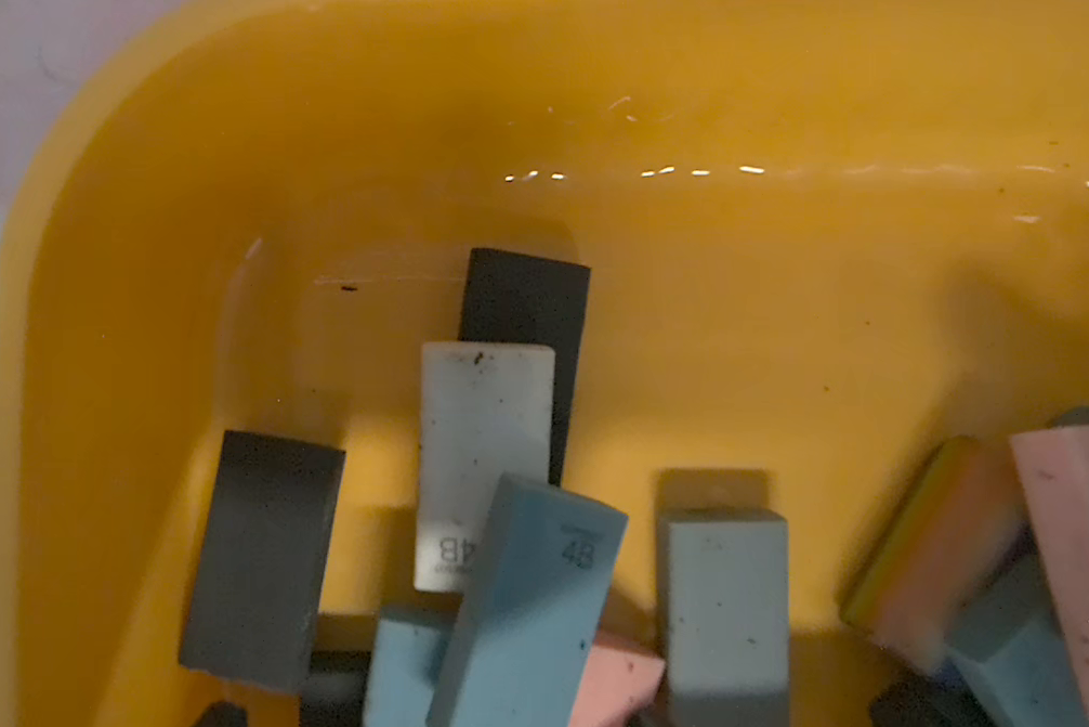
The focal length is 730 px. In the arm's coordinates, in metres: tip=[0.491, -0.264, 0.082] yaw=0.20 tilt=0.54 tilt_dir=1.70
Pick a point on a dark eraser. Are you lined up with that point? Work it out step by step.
Dark eraser: at (526, 294)
Where the gripper would land: (432, 588)
Offset right in the picture ~ 0.020 m
Offset up in the picture ~ 0.052 m
Picture right, in the arm's axes = (cos(yaw), sin(yaw)) = (cos(0.20), sin(0.20)) = (0.980, 0.199)
Picture up, in the arm's axes = (-sin(yaw), cos(yaw)) = (-0.199, 0.980)
Move = offset right * picture right + offset up * picture up = 0.020 * (0.980, 0.199) + 0.052 * (-0.199, 0.980) = (0.009, 0.055) m
Target = tip + move = (0.491, -0.264) + (0.009, 0.055) = (0.500, -0.209) m
Distance to move = sqrt(0.009**2 + 0.055**2) = 0.056 m
Lined up (within 0.02 m)? 0.056 >= 0.02, so no
